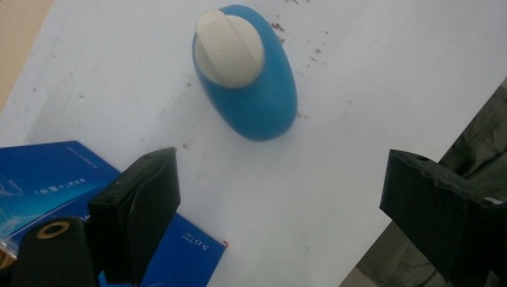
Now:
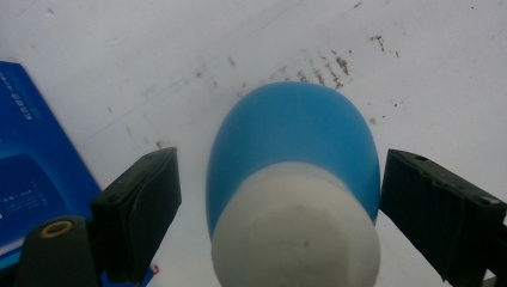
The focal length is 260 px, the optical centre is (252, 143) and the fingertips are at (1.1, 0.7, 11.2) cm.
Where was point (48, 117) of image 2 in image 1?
[105, 165]
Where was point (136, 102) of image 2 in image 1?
[158, 124]
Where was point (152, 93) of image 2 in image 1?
[165, 113]
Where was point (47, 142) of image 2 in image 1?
[112, 178]
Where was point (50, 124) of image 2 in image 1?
[109, 168]
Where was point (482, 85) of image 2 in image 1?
out of view
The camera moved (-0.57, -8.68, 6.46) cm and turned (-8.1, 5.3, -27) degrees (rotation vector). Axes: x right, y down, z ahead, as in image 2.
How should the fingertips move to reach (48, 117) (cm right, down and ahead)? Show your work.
Match in image 1: (105, 165)
Lens distortion: small
With the camera's turn undone = (105, 165) rotated by (8.1, -5.3, 27) degrees = (85, 49)
Parallax in y = 49 − 117 = -68 px
Pixels from centre = 49 − 143 = -94 px
Depth = (focal length × move down − pixels from centre × move ahead) ÷ parallax = (260 × (-8.68) − (-94) × 6.46) ÷ (-68) = (-2256.8 − (-607.24)) ÷ (-68) = -1649.56 ÷ (-68) = 24.3 cm
Right of the camera ≈ -19.3 cm
Down from the camera ≈ -2.4 cm
From the fingertips = (right, down, depth) − fingertips = (-19.3, -2.4, 24.3) − (1.1, 0.7, 11.2) = (-20.4, -3.1, 13.1) cm
Between the fingers? no
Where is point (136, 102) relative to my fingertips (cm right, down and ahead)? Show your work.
Match in image 1: (158, 124)
Lens distortion: small
With the camera's turn undone = (158, 124) rotated by (8.1, -5.3, 27) degrees = (156, 37)
Parallax in y = 37 − 102 = -65 px
Pixels from centre = 37 − 143 = -106 px
Depth = (focal length × move down − pixels from centre × move ahead) ÷ parallax = (260 × (-8.68) − (-106) × 6.46) ÷ (-65) = (-2256.8 − (-684.76)) ÷ (-65) = -1572.04 ÷ (-65) = 24.2 cm
Right of the camera = (x − centre x) × depth ÷ focal length = (136 − 252) × 24.2 ÷ 260 = -10.8 cm
Down from the camera = (y − centre y) × depth ÷ focal length = (102 − 143) × 24.2 ÷ 260 = -3.8 cm
From the fingertips = (right, down, depth) − fingertips = (-10.8, -3.8, 24.2) − (1.1, 0.7, 11.2) = (-11.9, -4.5, 13.0) cm
Between the fingers? no
